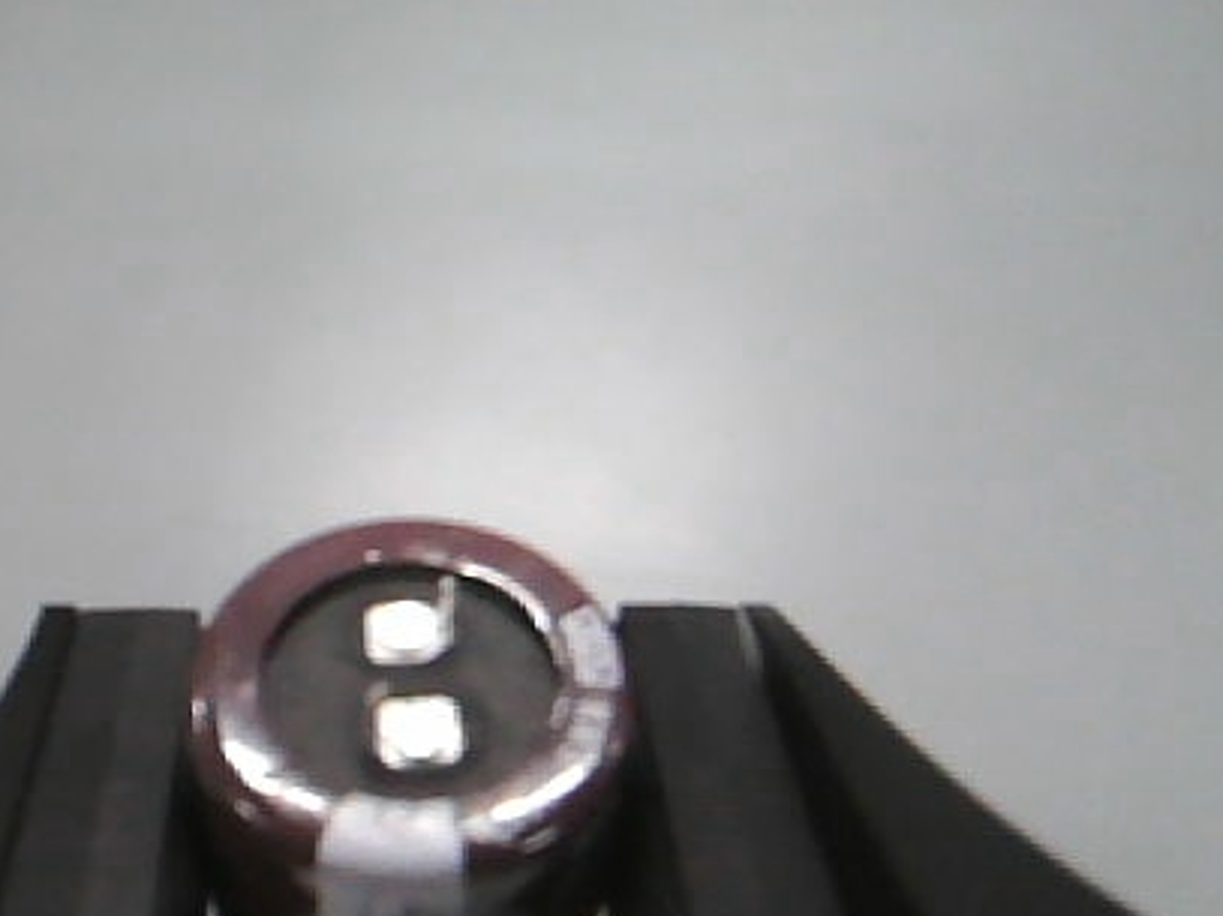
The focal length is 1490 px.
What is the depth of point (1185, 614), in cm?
120.0
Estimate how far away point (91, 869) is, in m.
0.108
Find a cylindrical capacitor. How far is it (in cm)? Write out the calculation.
Pixel: (410, 689)
Edges: (208, 800), (611, 800)
Size in the image = 611 - 208 = 403 px
Physical size: about 3.4 cm
Depth = focal length * physical size / size in the image = 1490 * 3.4 / 403 = 12.6 cm
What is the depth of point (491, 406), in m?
1.345
